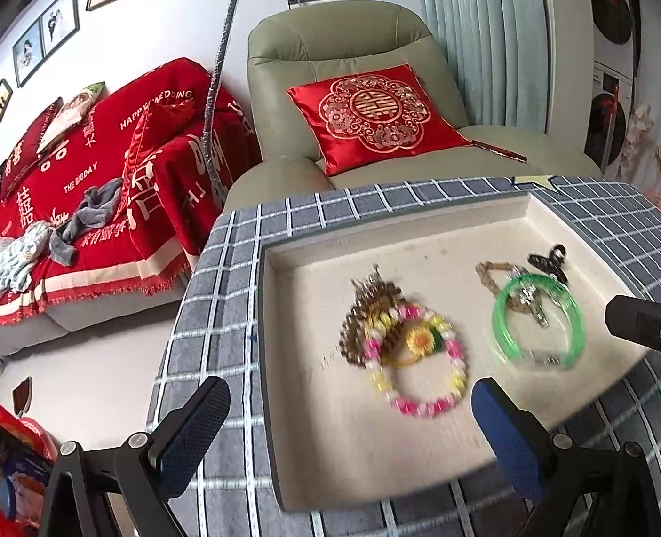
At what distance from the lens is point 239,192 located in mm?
569

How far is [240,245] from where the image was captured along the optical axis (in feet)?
1.068

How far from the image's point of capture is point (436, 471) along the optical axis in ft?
0.397

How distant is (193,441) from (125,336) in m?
1.317

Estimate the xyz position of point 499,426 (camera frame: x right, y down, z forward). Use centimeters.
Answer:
(5.5, 5.1, 7.3)

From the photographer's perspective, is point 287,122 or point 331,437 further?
point 287,122

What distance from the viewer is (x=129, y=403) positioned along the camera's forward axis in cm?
79.1

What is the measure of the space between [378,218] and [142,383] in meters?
1.059

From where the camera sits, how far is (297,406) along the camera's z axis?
167mm

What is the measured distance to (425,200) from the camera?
1.089ft

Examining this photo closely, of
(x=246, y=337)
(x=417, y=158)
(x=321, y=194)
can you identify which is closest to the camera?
(x=246, y=337)

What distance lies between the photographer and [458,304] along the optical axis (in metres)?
0.202

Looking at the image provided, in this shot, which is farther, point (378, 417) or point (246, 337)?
point (246, 337)

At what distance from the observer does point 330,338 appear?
20.2 centimetres

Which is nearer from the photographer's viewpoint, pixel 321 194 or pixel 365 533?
pixel 365 533

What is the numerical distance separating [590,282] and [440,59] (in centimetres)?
108.4

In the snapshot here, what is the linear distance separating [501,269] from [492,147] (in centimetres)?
59.6

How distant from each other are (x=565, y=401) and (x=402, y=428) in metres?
0.112

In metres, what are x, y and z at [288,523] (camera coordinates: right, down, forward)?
(-0.027, 0.139, 0.113)

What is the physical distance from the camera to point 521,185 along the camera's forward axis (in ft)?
1.115

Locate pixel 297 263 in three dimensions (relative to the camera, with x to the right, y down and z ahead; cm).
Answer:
(-3.0, -0.5, 26.7)

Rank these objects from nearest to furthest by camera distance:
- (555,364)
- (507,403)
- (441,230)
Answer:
1. (507,403)
2. (555,364)
3. (441,230)

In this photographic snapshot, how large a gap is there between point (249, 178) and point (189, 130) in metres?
0.493
